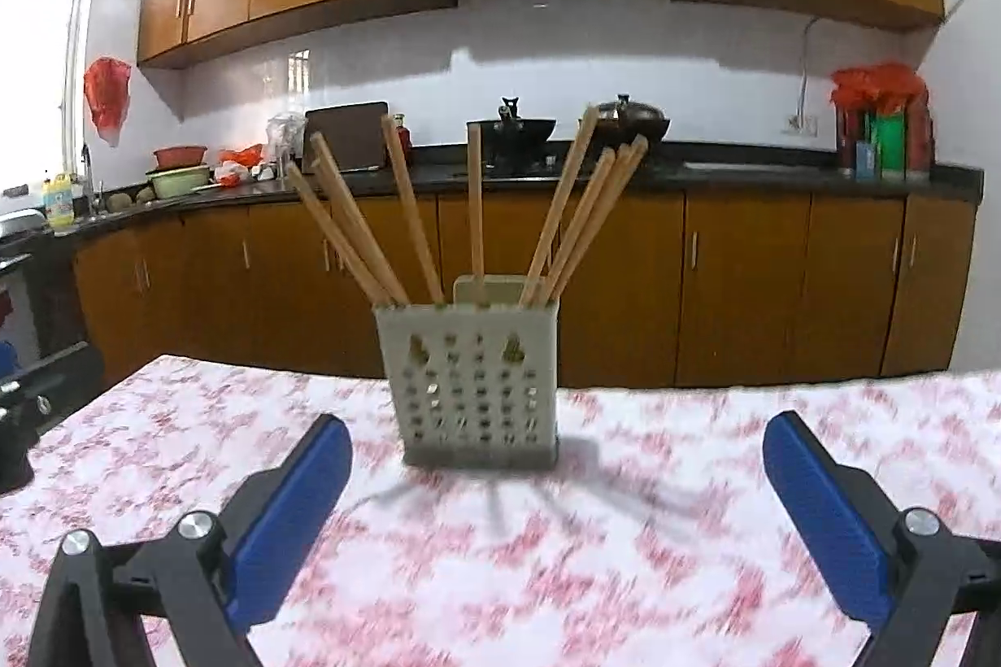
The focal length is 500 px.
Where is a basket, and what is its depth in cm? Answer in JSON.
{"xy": [469, 372], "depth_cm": 35.8}
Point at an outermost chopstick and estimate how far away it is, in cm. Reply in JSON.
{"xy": [374, 291], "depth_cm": 33.8}
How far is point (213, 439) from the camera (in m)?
0.385
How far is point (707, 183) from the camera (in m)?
1.444
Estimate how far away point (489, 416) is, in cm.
37.0
